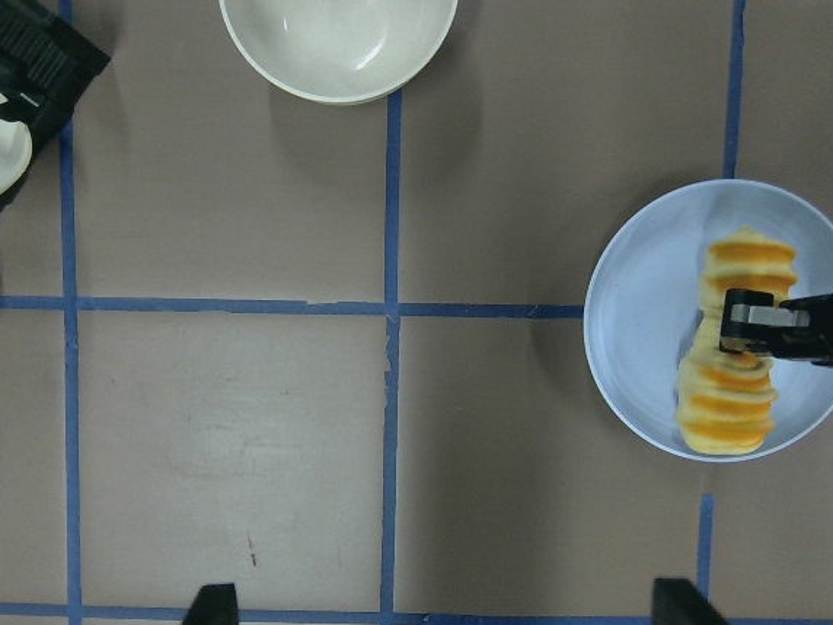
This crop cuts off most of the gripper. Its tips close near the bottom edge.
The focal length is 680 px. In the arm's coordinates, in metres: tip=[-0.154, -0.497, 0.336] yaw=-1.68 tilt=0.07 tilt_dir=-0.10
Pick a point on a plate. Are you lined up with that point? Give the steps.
Plate: at (641, 351)
Going straight down, the gripper lands at: (409, 408)
Gap right in the picture ≈ 0.172 m
Gap up in the picture ≈ 0.039 m
Picture right, in the arm's axes = (cos(yaw), sin(yaw)) = (cos(-1.68), sin(-1.68)) = (-0.109, -0.994)
Picture up, in the arm's axes = (-sin(yaw), cos(yaw)) = (0.994, -0.109)
Move = gap right · picture right + gap up · picture up = 0.172 · (-0.109, -0.994) + 0.039 · (0.994, -0.109) = (0.020, -0.175) m
New position = tip + move = (-0.154, -0.497) + (0.020, -0.175) = (-0.134, -0.672) m
Distance to move = √(0.020² + (-0.175)²) = 0.176 m
Lined up (within 0.02 m)? 0.176 ≥ 0.02, so no
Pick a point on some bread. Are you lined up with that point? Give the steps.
Bread: at (734, 410)
Going straight down, the gripper lands at: (409, 408)
Gap right in the picture ≈ 0.222 m
Gap up in the picture ≈ 0.000 m
Picture right, in the arm's axes = (cos(yaw), sin(yaw)) = (cos(-1.68), sin(-1.68)) = (-0.109, -0.994)
Picture up, in the arm's axes = (-sin(yaw), cos(yaw)) = (0.994, -0.109)
Move = gap right · picture right + gap up · picture up = 0.222 · (-0.109, -0.994) + 0.000 · (0.994, -0.109) = (-0.024, -0.221) m
New position = tip + move = (-0.154, -0.497) + (-0.024, -0.221) = (-0.178, -0.718) m
Distance to move = √((-0.024)² + (-0.221)²) = 0.222 m
Lined up (within 0.02 m)? 0.222 ≥ 0.02, so no
